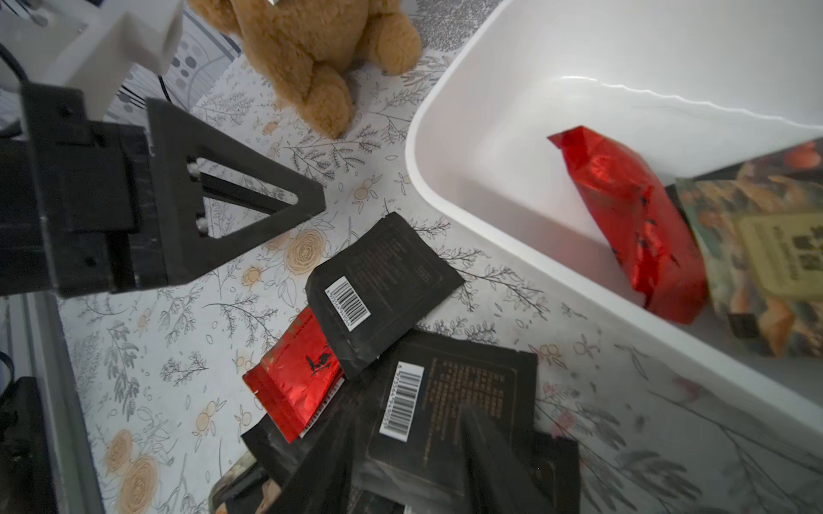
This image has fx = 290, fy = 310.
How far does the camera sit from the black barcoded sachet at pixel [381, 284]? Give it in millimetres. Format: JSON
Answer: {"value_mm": 190}
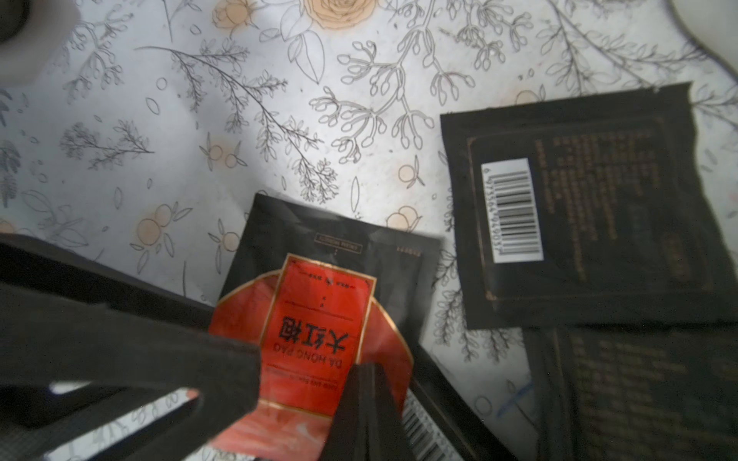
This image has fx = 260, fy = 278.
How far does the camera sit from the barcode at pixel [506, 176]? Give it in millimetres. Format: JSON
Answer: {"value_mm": 97}
